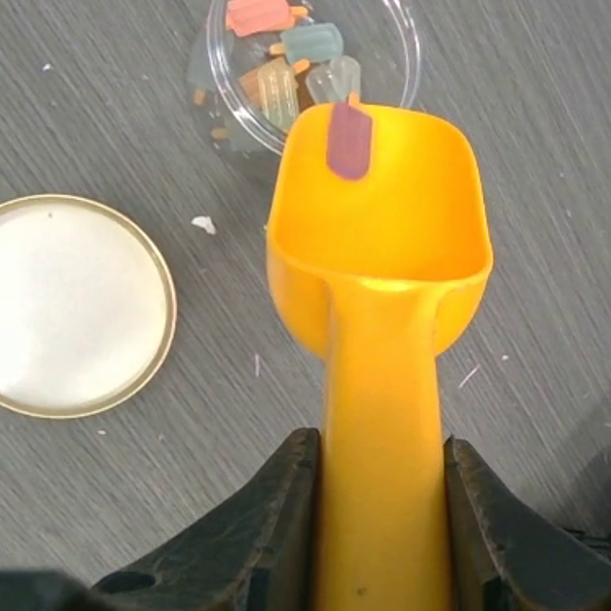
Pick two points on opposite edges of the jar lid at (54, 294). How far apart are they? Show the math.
Real size ≈ 8.6 cm
Edge pixels: (54, 195), (54, 416)
Size in the image = 416 − 195 = 221 px
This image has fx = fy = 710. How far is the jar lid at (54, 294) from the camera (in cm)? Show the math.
Depth = focal length × real size ÷ size in the image = 710 × 8.6 ÷ 221 = 27.6 cm
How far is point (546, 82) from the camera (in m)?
0.388
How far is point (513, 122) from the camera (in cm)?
37.9
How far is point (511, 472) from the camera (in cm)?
39.0
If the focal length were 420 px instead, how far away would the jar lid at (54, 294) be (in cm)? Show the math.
Depth = focal length × real size ÷ size in the image = 420 × 8.6 ÷ 221 = 16.3 cm
